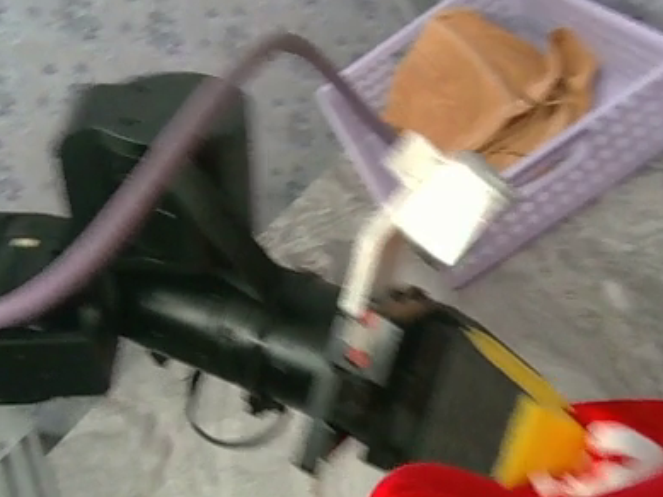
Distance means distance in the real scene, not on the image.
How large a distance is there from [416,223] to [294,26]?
63.5 cm

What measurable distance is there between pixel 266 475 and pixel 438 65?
43.6cm

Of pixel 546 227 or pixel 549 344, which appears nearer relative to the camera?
pixel 549 344

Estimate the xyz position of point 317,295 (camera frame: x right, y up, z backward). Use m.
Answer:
(-0.005, -0.019, -0.274)

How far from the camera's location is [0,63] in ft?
2.24

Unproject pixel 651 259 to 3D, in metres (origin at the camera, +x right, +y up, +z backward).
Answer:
(0.233, -0.008, -0.469)

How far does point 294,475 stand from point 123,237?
1.119 feet

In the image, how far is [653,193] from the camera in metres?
0.51

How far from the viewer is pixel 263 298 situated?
269mm

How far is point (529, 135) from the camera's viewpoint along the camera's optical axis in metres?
0.61

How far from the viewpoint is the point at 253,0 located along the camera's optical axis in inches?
31.09

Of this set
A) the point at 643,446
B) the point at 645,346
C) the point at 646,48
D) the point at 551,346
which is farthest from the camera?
the point at 646,48

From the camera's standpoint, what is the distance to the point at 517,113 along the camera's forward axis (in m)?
0.62

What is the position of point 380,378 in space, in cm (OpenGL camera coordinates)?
(1.8, -4.6, -23.3)

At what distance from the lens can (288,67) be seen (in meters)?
0.84

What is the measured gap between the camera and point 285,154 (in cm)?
86.5

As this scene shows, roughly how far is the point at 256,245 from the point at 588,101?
458 mm

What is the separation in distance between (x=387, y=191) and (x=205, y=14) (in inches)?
12.49

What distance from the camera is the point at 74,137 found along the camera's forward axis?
229 mm

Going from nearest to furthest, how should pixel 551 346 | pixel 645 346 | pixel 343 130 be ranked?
pixel 645 346
pixel 551 346
pixel 343 130

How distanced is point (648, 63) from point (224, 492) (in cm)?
49.9

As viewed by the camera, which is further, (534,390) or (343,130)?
(343,130)
